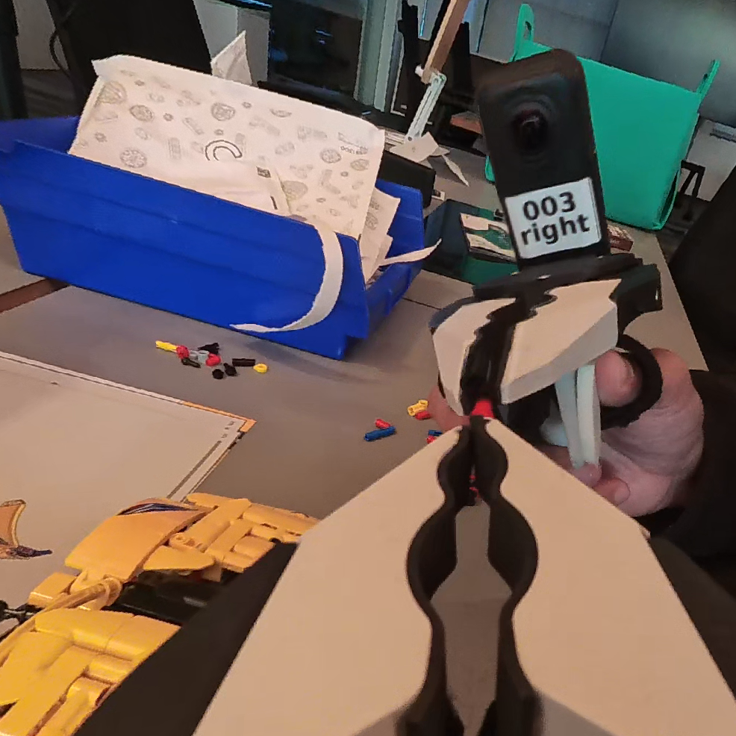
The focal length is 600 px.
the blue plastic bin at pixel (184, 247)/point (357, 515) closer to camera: Point (357, 515).
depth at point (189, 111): 0.603 m.
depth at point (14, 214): 0.540 m.
